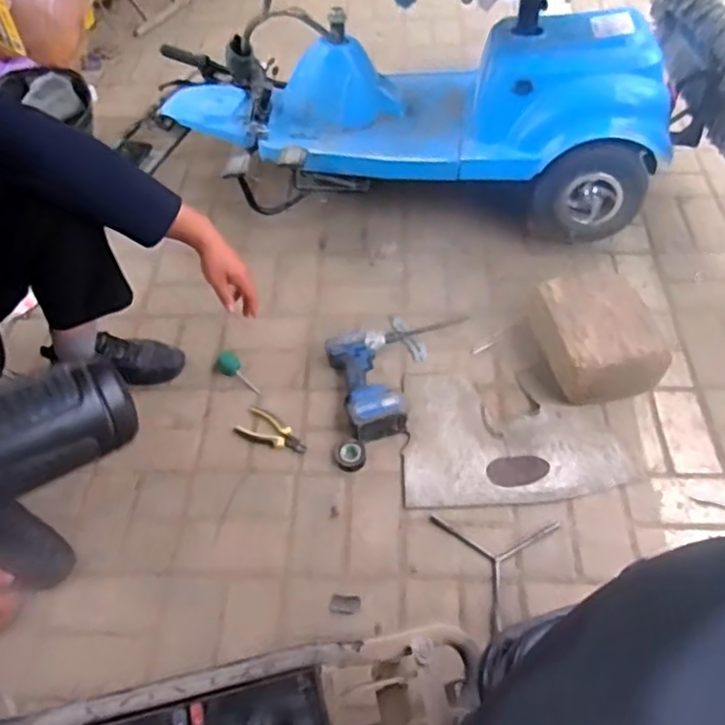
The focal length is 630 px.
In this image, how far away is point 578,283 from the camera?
49.24 inches

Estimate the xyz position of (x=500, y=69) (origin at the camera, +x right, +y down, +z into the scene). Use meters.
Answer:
(0.279, -0.593, 1.293)

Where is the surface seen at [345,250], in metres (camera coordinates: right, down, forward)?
(-0.040, -0.267, 1.514)

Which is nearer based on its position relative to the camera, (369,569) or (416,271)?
(369,569)

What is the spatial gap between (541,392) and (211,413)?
65.7cm

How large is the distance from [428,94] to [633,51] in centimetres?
47.0

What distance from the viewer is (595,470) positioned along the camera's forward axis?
1125 mm

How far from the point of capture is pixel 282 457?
118.8 centimetres

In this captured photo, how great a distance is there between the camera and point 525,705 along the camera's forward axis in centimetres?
36.2

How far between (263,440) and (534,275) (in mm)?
718

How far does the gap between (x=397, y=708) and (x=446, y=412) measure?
0.62 meters

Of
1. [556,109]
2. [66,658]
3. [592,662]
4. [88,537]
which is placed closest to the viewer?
[592,662]

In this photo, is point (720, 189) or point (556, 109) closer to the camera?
point (556, 109)

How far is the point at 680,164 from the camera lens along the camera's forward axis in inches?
65.49

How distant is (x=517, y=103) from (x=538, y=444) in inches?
27.16

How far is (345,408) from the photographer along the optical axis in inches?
47.40

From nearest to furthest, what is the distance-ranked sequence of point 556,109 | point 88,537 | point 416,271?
point 88,537 → point 556,109 → point 416,271

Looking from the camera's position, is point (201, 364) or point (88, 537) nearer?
point (88, 537)

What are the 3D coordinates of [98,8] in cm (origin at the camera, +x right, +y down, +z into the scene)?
(-86.3, -115.8, 210.8)

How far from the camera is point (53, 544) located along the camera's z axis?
108.9 cm

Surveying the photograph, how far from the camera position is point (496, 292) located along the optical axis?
1.43 m

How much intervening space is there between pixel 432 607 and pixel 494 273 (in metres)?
0.77

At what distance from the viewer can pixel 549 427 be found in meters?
1.15
